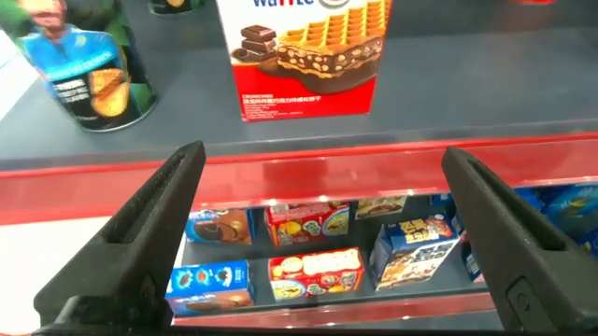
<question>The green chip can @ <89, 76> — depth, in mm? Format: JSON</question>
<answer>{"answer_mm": 193}</answer>
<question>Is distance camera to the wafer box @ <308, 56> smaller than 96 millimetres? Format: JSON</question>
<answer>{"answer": false}</answer>
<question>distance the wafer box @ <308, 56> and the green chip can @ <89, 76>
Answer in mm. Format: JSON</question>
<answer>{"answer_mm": 140}</answer>
